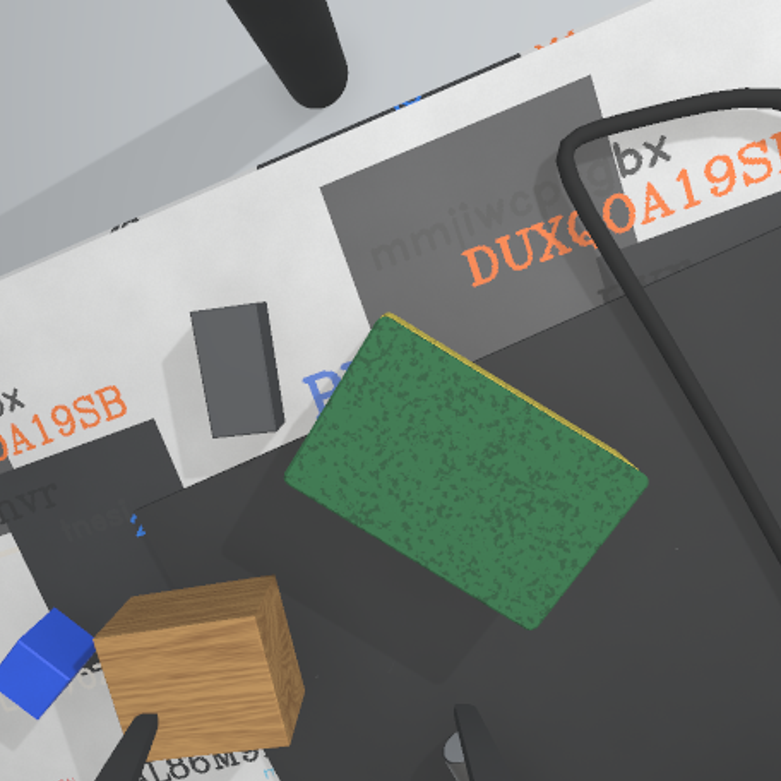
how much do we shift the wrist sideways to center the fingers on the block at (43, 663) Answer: Left: 10.9 cm.
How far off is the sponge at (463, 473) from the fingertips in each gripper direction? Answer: Right: 4.9 cm; up: 3.9 cm; forward: 6.0 cm.
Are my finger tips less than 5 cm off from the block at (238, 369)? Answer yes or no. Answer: No.
